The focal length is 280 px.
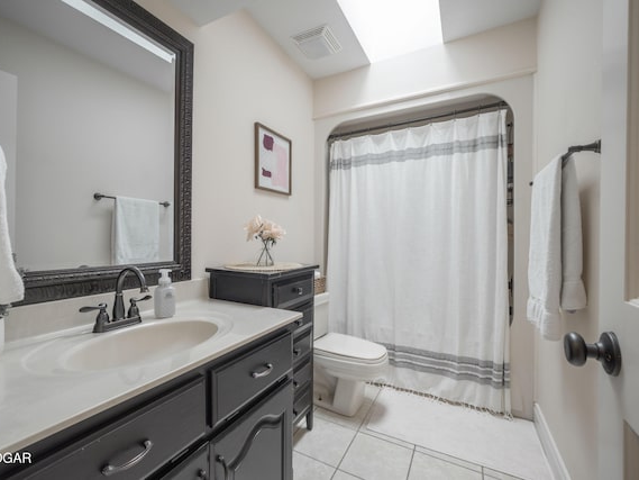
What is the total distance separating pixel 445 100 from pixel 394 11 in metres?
0.69

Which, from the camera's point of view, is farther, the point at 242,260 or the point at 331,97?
the point at 331,97

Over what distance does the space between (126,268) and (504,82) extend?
2374 millimetres

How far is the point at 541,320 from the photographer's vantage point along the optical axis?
3.90 feet

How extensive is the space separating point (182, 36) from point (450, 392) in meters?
2.66

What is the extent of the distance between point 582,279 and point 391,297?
121 cm

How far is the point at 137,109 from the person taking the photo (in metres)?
1.15

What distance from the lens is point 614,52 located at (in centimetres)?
52

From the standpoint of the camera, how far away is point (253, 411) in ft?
3.00

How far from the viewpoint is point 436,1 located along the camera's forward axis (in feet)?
6.21

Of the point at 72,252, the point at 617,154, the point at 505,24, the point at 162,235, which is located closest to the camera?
the point at 617,154

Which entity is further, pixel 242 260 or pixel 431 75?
pixel 431 75

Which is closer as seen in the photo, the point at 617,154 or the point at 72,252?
the point at 617,154

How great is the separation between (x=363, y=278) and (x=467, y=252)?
2.52 feet

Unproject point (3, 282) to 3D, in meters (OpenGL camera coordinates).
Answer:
(-0.75, -0.10, -0.64)

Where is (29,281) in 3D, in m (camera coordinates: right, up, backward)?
(-0.91, -0.13, -0.85)

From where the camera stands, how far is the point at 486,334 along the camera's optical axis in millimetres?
1939

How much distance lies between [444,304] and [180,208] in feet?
5.98

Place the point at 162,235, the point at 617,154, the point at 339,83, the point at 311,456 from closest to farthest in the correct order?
the point at 617,154 → the point at 162,235 → the point at 311,456 → the point at 339,83

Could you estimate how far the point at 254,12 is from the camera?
175 cm

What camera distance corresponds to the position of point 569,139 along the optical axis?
1238mm

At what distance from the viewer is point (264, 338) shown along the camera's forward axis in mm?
1004

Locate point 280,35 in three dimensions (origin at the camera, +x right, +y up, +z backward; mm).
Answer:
(-274, 1395, -1928)
